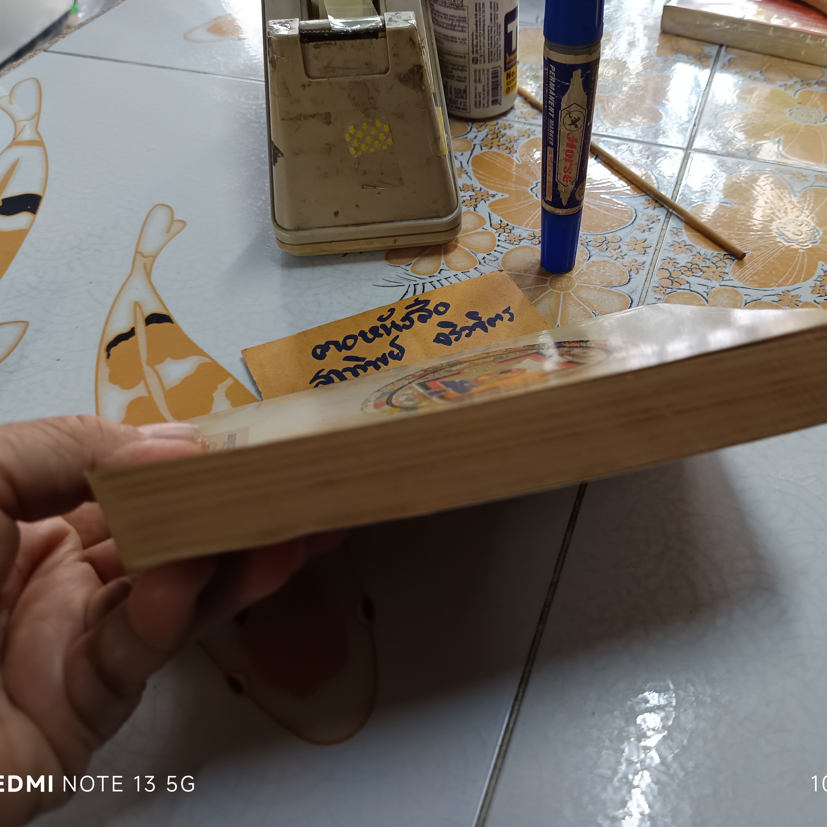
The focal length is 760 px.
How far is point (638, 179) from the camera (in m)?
0.392
